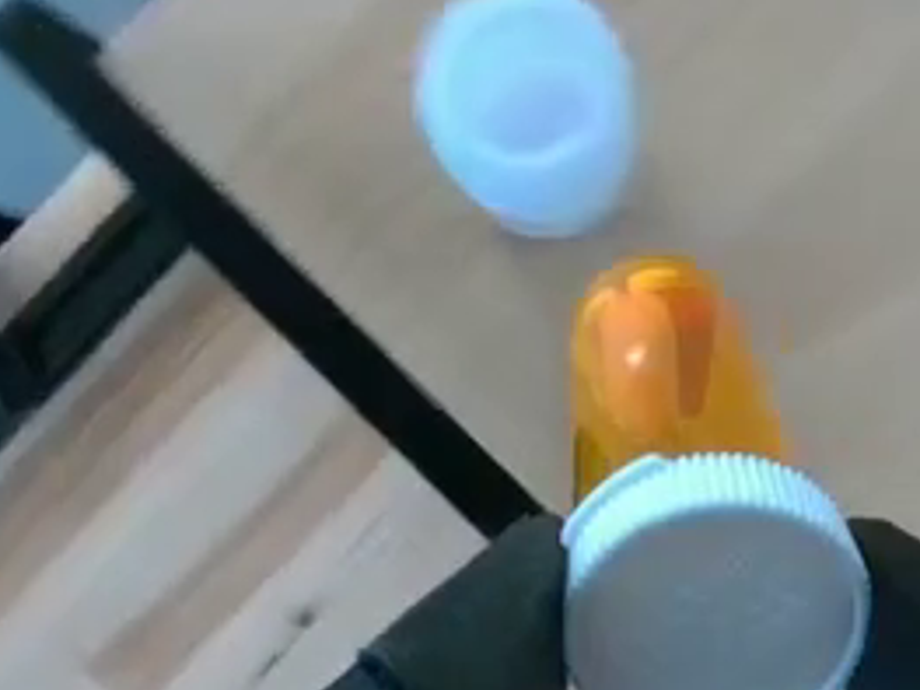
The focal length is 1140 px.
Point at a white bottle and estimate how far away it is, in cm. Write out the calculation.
Position in the image: (526, 99)
Endpoints: (414, 108), (634, 108)
Size in pixels = 634 - 414 = 220 px
True size ≈ 3.3 cm
Distance from the camera = focal length · true size / size in pixels = 1140 · 3.3 / 220 = 17.1 cm
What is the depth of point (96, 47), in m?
0.226
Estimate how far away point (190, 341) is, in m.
0.374
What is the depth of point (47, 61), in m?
0.194
